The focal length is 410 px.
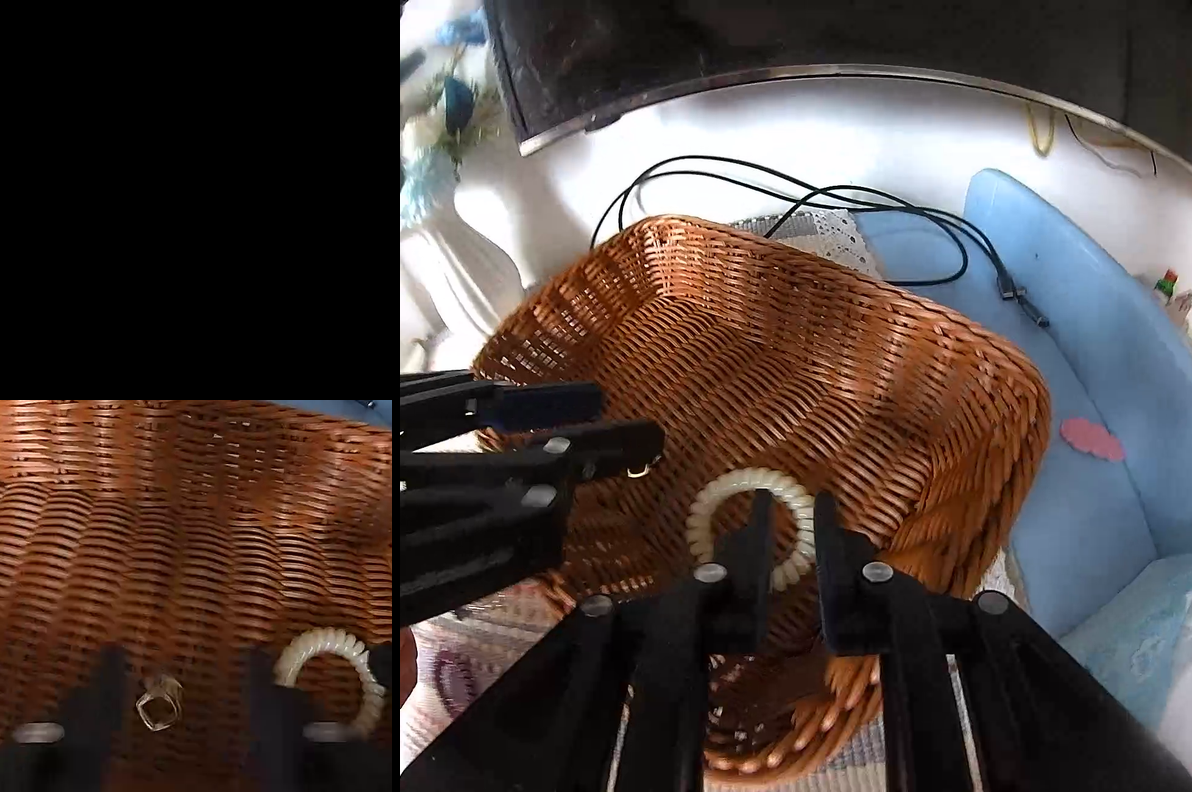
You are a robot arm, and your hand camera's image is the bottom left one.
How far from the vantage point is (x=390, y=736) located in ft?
0.54

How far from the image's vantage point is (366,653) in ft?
0.56

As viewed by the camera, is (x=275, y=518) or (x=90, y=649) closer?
(x=90, y=649)

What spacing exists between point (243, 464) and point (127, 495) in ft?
0.20

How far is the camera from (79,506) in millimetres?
200

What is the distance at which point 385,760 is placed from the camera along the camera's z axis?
2.93 inches

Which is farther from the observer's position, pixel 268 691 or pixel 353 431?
pixel 353 431

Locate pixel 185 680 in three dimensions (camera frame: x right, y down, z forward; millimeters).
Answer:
(-4, 35, 170)

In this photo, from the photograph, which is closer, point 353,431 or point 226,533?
point 353,431

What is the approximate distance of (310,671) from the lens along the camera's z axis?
0.561ft

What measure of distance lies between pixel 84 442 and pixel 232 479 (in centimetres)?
7.6

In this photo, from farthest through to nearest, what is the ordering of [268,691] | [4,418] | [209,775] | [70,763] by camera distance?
[4,418], [209,775], [268,691], [70,763]

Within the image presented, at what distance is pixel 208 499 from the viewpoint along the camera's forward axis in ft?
0.67

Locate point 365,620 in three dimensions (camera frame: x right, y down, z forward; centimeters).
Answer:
(8.4, 1.4, 19.3)

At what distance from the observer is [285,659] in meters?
0.17

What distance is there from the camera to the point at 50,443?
0.625 ft

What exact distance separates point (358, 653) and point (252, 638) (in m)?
0.05

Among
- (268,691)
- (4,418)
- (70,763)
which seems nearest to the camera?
(70,763)

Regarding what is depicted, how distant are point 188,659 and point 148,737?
1.48 inches

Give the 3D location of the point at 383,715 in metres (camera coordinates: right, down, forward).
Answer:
(0.084, 0.056, 0.167)

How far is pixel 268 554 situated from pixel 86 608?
91 millimetres

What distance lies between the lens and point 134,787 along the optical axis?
14.0 cm
